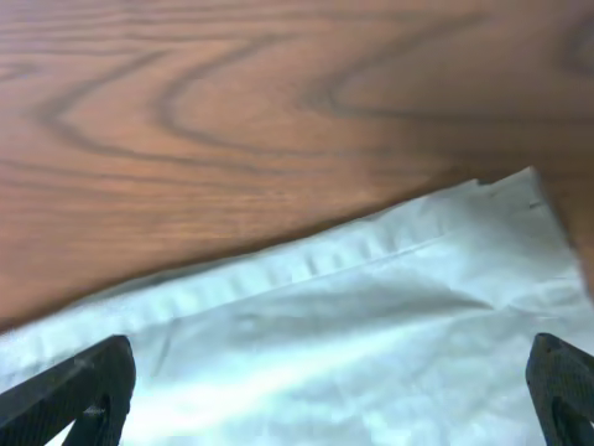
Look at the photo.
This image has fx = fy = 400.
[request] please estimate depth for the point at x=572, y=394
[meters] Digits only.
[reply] 0.075
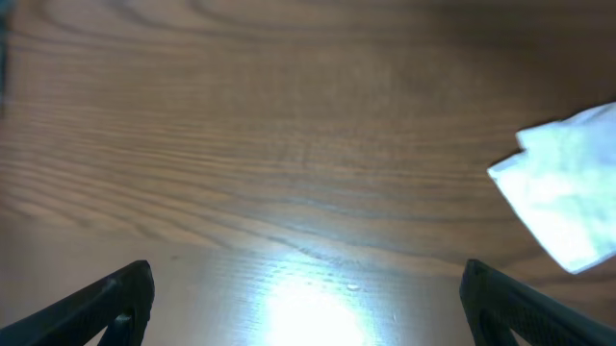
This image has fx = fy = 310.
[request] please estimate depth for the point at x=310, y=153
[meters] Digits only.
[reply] 0.281
